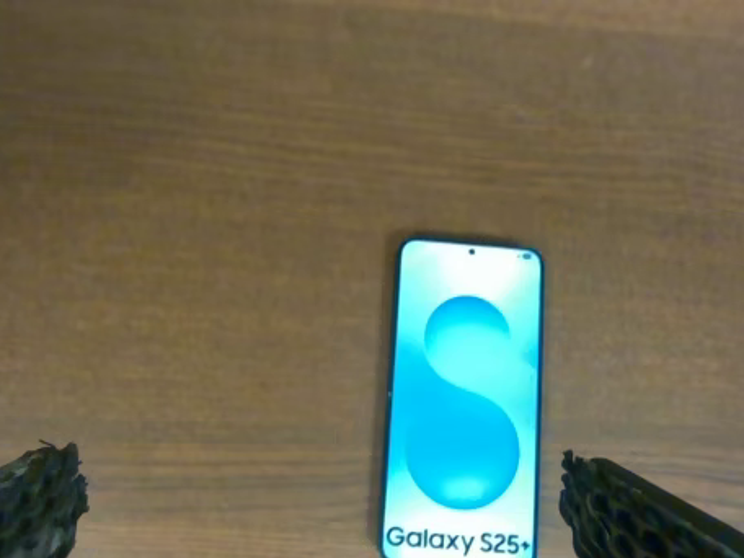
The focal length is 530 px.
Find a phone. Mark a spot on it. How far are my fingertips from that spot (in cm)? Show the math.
Where the fingertips would meet: pixel (328, 482), depth ≈ 9.5 cm
Phone: pixel (460, 457), depth ≈ 25.6 cm
Ahead = object depth − fingertip depth = 25.6 − 9.5 = 16.1 cm
Right of the fingertips ≈ 6.3 cm
Down from the fingertips ≈ 4.5 cm
Straight-line distance = √(ahead² + right² + down²) = √(16.1² + 6.3² + 4.5²) = 17.9 cm
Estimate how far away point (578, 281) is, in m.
0.283
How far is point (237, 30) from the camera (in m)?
0.293
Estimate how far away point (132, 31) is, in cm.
29.0
